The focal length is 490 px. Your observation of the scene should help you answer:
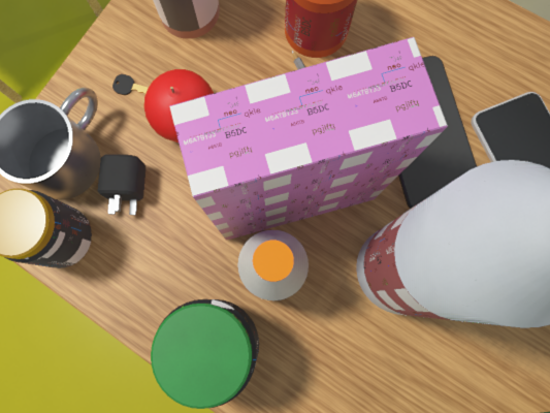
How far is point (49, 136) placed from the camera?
1.686 feet

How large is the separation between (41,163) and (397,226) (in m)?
0.38

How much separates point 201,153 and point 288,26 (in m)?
0.27

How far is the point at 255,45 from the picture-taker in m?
0.54

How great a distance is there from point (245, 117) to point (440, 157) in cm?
27.9

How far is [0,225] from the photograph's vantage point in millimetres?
397

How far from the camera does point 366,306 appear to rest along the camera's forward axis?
0.49 m

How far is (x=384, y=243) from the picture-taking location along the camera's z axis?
38.0cm

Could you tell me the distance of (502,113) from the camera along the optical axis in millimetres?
516

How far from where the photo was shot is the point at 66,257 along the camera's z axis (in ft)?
1.49

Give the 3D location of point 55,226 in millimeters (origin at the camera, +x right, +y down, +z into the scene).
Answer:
(-194, 18, 414)

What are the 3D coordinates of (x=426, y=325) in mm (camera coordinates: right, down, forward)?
(146, 115, 483)

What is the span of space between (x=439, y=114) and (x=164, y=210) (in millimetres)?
301

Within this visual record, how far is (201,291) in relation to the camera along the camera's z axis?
1.600 ft

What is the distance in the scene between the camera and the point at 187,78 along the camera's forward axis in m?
0.46

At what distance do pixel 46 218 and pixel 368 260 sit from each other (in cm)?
27.9

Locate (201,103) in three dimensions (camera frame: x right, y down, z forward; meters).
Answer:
(-0.046, -0.064, 0.299)

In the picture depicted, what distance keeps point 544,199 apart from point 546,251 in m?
0.02
